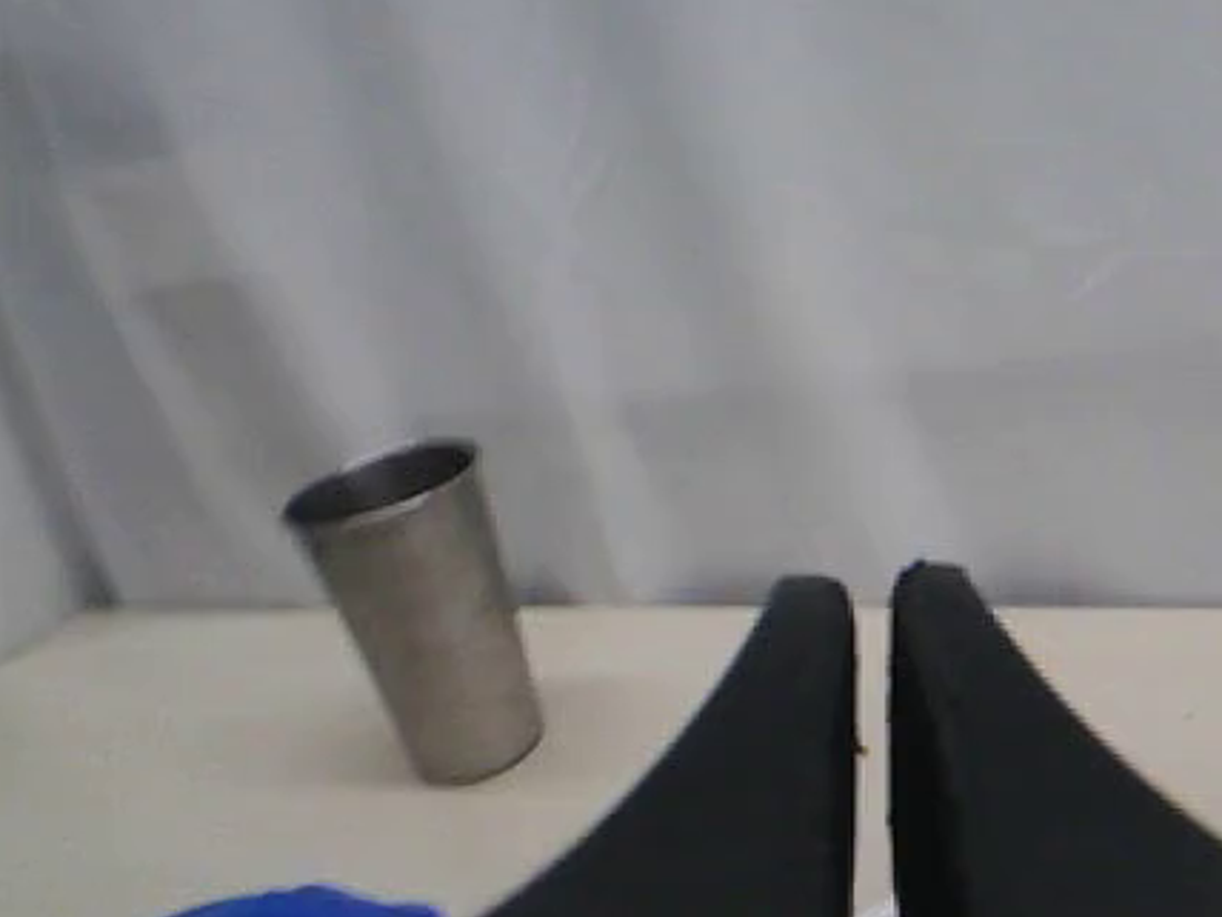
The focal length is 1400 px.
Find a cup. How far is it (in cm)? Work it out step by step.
Position in the image: (429, 609)
Opposite edges: (371, 458), (478, 781)
Size in the image = √((478 - 371)² + (781 - 458)²) = 340 px
True size ≈ 16.3 cm
Depth = focal length · true size / size in the image = 1400 · 16.3 / 340 = 67.1 cm
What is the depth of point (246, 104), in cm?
71.7
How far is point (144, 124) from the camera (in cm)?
74.2
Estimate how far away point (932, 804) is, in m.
0.09
